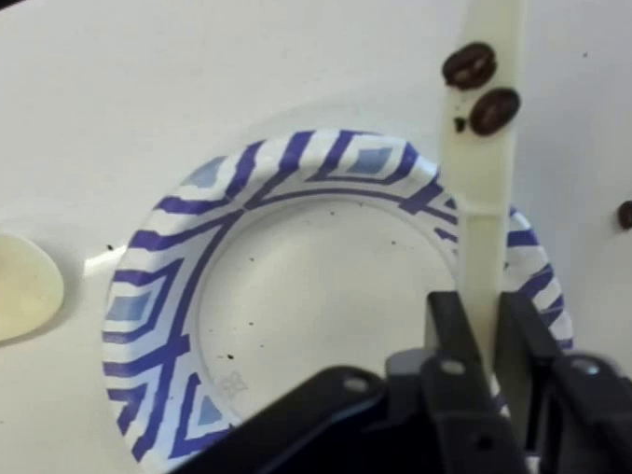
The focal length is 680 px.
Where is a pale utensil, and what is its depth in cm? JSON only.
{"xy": [0, 297], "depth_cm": 23.9}
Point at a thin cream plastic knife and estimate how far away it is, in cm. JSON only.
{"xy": [477, 157], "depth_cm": 15.9}
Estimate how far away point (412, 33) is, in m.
0.225
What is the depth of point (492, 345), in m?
0.172
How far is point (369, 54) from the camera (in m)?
0.227
